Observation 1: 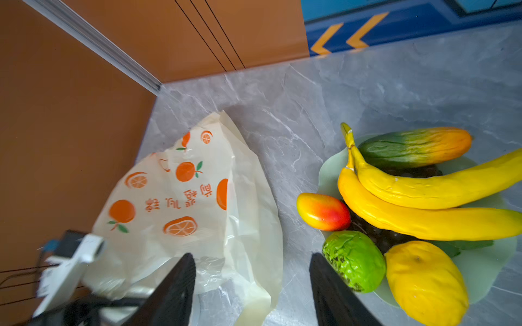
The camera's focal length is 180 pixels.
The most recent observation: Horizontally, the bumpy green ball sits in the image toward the right.
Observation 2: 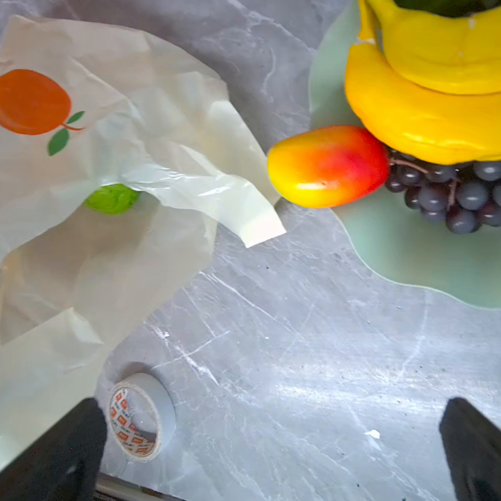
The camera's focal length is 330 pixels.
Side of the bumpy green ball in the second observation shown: left.
